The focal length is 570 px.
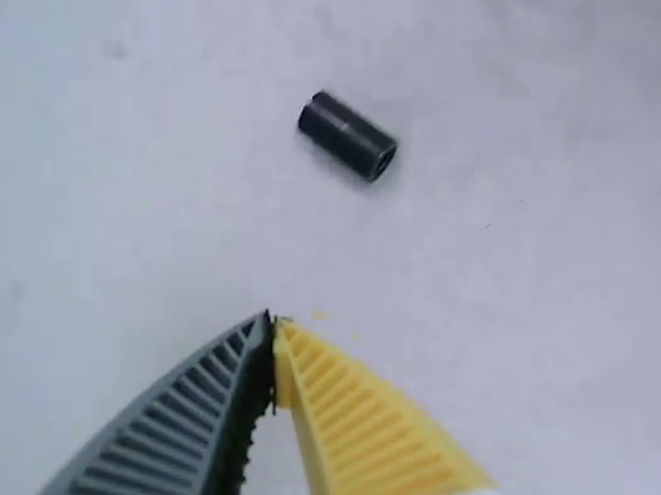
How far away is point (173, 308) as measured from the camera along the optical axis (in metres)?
0.266

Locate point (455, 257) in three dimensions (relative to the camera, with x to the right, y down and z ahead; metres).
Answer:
(0.046, 0.004, 0.208)

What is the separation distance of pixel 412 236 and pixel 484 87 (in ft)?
0.191

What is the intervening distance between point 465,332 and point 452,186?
0.054m

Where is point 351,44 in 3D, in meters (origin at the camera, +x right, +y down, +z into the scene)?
(0.008, -0.078, 0.217)

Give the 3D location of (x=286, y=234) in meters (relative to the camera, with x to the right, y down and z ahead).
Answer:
(-0.018, -0.005, 0.235)

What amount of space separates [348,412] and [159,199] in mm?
189

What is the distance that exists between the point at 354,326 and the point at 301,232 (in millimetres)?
44

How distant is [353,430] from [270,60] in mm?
176

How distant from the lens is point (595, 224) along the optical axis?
0.188 m

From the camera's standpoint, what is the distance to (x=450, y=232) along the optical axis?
0.207 meters

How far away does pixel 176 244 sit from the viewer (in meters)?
0.261

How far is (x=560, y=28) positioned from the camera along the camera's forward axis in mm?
187

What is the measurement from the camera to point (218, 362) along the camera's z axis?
0.368ft

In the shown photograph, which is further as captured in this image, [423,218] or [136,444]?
[423,218]

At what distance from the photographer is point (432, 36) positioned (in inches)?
8.01

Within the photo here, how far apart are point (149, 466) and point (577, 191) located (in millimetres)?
158

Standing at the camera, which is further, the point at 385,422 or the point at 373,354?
the point at 373,354

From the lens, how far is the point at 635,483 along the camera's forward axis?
193mm

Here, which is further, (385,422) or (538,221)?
(538,221)

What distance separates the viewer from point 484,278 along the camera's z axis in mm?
204
